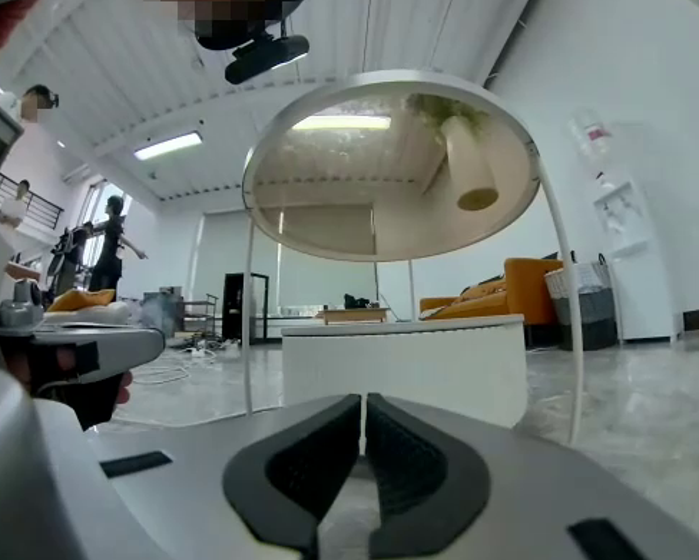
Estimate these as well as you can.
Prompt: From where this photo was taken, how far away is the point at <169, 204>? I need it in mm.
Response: 3997 millimetres

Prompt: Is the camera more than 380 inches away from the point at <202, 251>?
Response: no

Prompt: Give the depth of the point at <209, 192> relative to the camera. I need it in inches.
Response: 157.8 inches

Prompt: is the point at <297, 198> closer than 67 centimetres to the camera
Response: yes

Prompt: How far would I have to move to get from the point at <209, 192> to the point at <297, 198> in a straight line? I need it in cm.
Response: 487.6 centimetres

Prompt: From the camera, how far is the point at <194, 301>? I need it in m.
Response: 3.668 metres

